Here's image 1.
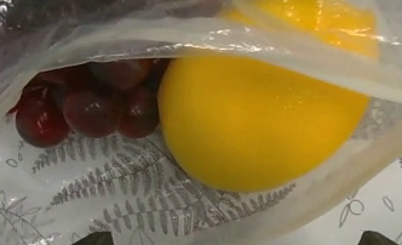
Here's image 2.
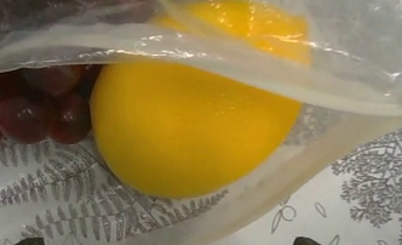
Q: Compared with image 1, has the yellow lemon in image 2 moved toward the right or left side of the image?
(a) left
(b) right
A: (a)
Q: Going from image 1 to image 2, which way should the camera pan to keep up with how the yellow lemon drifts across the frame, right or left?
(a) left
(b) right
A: (a)
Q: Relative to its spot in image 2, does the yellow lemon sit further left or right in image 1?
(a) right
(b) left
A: (a)
